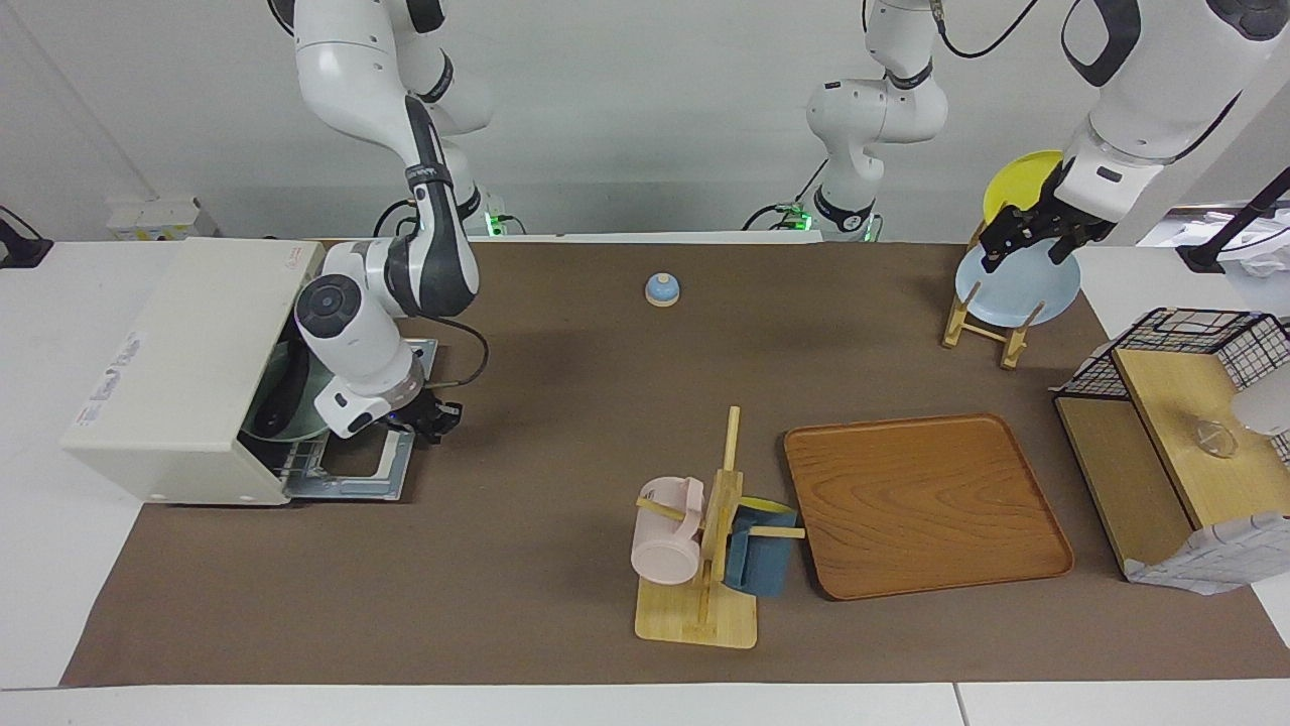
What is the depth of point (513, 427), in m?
0.99
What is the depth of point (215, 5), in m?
1.43
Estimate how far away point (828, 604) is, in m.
0.85
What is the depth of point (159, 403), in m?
0.77
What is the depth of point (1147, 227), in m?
2.15
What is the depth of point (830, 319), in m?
1.14
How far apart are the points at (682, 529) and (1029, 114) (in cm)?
173.0
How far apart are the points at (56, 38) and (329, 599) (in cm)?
158.8
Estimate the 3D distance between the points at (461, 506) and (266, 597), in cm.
27.2
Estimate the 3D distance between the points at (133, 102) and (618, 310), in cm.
147.6
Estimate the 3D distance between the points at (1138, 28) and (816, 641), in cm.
74.4
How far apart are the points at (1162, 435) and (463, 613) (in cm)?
96.9
